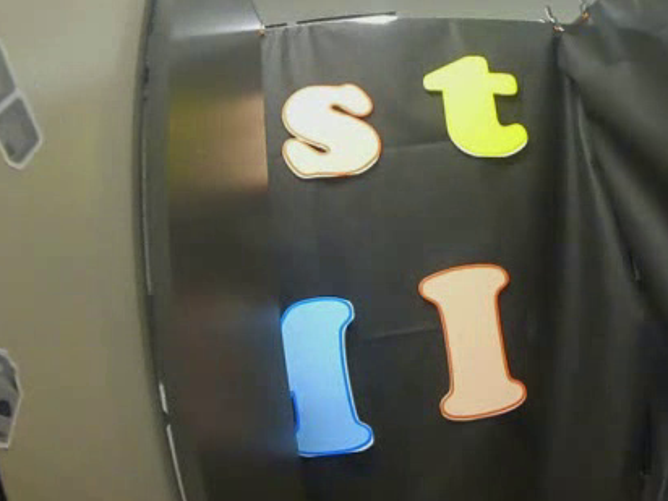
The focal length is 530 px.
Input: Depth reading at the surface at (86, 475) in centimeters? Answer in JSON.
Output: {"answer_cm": 19.5}
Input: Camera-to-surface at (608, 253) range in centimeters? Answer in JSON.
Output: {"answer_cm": 88.1}
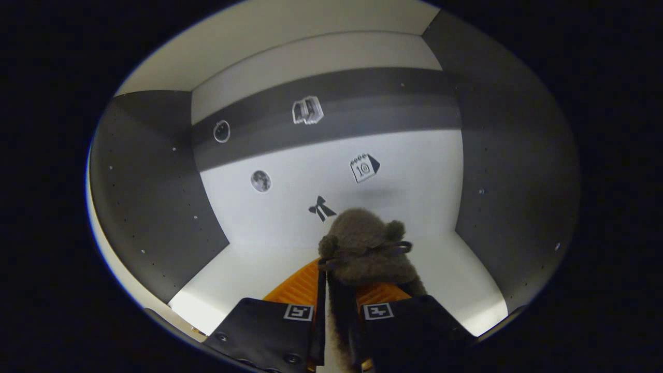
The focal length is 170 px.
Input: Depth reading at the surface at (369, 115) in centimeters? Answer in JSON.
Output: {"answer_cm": 21.2}
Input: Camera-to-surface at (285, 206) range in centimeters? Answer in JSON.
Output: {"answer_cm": 27.0}
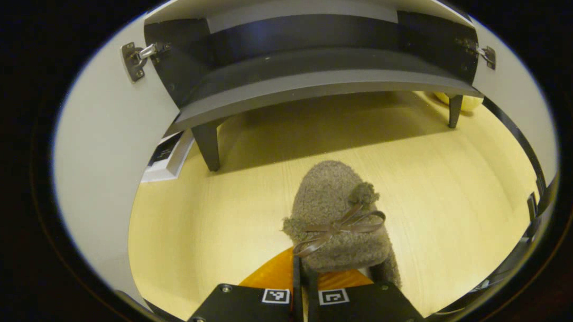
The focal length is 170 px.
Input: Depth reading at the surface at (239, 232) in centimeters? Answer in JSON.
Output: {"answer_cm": 18.0}
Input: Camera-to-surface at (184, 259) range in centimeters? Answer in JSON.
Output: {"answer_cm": 15.7}
